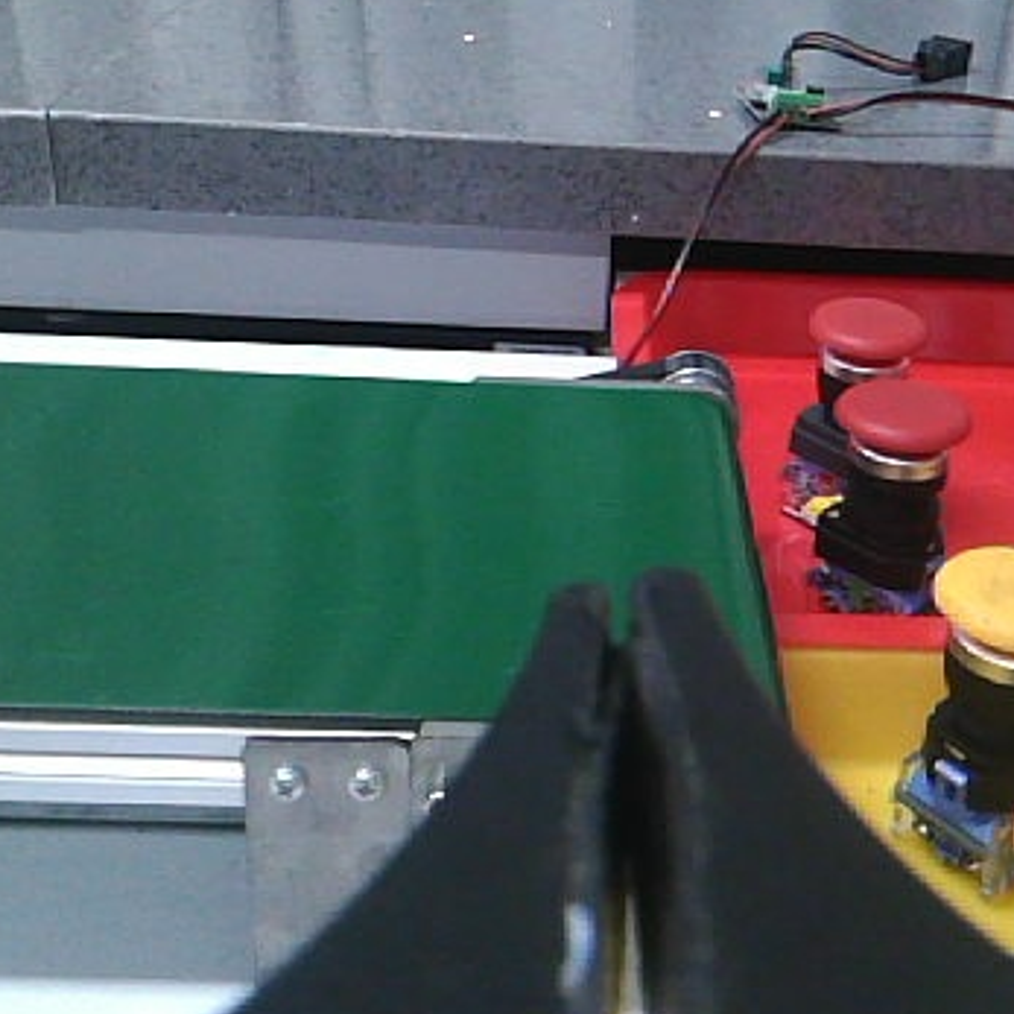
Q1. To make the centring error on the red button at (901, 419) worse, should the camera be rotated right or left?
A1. left

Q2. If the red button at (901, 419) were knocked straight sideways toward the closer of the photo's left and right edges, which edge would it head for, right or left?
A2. right

